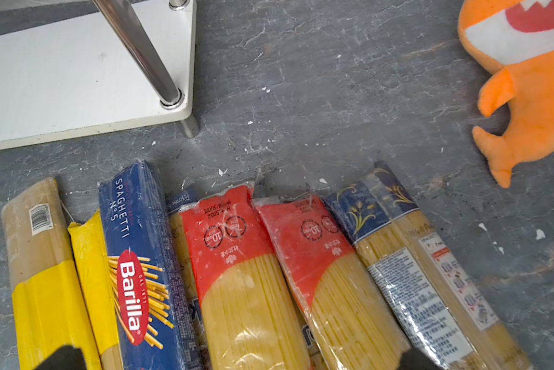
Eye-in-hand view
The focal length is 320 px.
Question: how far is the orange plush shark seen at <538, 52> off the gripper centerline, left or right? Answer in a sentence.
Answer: In the left-right direction, the orange plush shark seen at <538, 52> is displaced from the claw by 0.293 metres right.

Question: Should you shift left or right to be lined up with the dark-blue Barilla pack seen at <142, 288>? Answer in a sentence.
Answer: Compared with the jaws, the dark-blue Barilla pack seen at <142, 288> is off to the left.

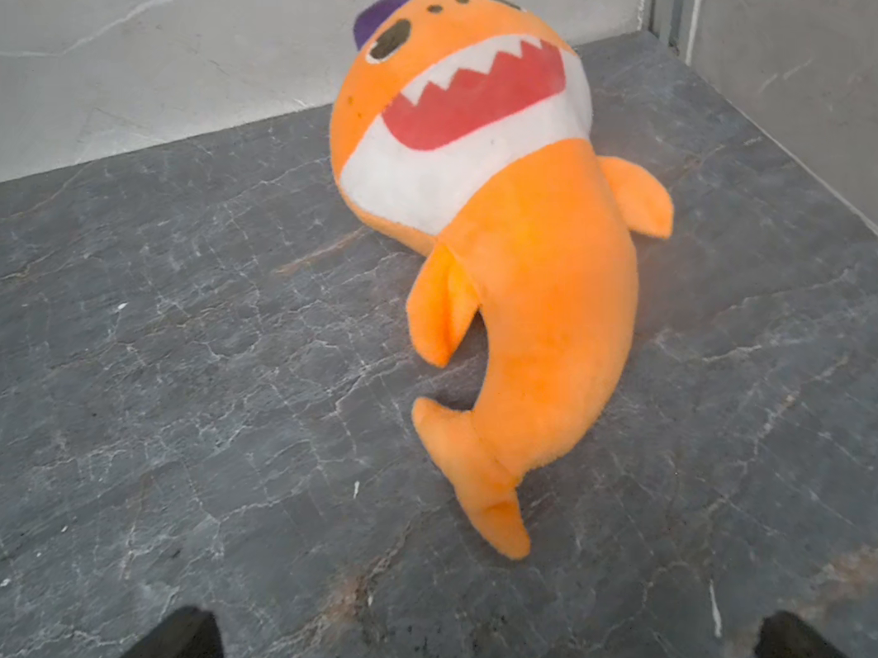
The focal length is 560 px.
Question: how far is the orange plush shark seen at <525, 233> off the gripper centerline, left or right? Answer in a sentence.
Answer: In the left-right direction, the orange plush shark is displaced from the claw by 0.017 metres right.

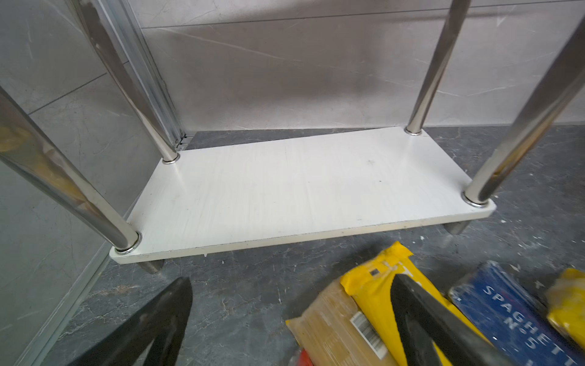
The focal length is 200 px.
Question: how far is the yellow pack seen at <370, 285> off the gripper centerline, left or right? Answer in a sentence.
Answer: In the left-right direction, the yellow pack seen at <370, 285> is displaced from the claw by 0.091 metres right.

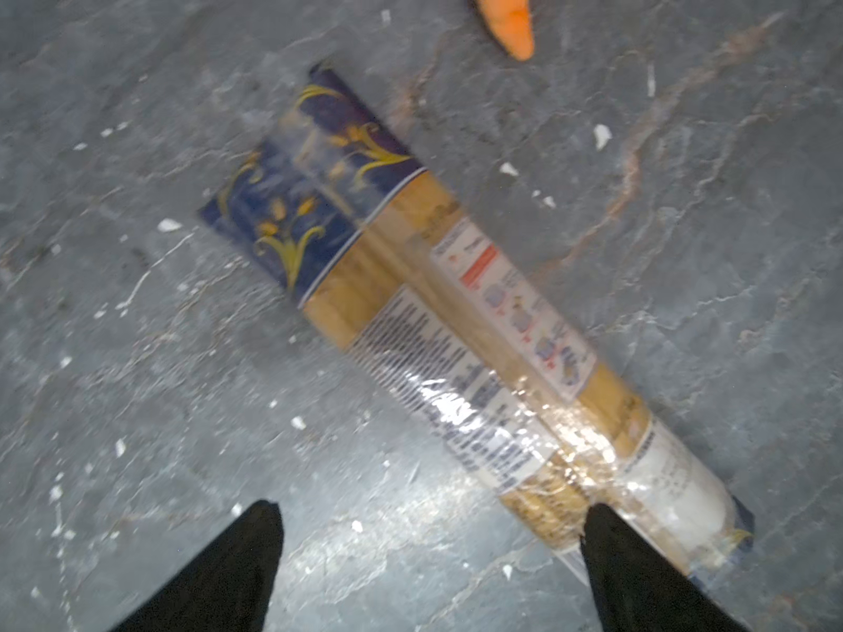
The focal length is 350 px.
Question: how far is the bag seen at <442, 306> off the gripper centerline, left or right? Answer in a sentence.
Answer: In the left-right direction, the bag is displaced from the claw by 0.005 metres right.

